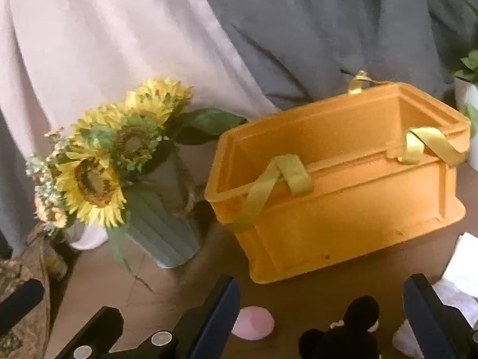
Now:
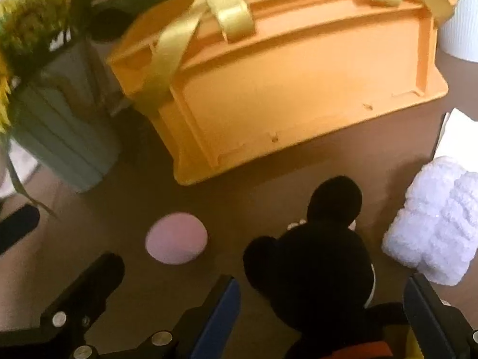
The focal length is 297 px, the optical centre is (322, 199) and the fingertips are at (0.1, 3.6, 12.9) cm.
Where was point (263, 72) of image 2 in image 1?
[320, 213]
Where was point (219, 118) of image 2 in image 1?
[286, 241]
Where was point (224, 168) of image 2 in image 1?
[289, 275]
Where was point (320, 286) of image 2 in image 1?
out of view
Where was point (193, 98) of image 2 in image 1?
[268, 226]
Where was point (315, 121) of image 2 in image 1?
[357, 245]
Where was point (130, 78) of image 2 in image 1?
[224, 213]
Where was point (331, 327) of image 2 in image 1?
out of view
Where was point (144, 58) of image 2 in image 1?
[236, 203]
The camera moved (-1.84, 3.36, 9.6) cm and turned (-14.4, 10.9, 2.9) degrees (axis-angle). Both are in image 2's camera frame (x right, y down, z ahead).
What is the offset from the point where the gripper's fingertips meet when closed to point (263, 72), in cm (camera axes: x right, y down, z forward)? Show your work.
Same point in image 1: (320, 213)
Lens distortion: too large to triangulate
Estimated depth ≈ 20.5 cm
Right of the camera ≈ -4.4 cm
Down from the camera ≈ -9.5 cm
Offset = (right, down, depth) - fingertips = (-4.4, -9.5, 20.5) - (0.1, 3.6, 12.9) = (-4.5, -13.1, 7.6) cm
Would closing now pinch that exact spot? no
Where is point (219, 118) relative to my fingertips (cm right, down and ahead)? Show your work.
Same point in image 1: (286, 241)
Lens distortion: too large to triangulate
Estimated depth ≈ 22.3 cm
Right of the camera ≈ -8.3 cm
Down from the camera ≈ -6.5 cm
Offset = (right, down, depth) - fingertips = (-8.3, -6.5, 22.3) - (0.1, 3.6, 12.9) = (-8.4, -10.1, 9.4) cm
Would closing now pinch that exact spot? no
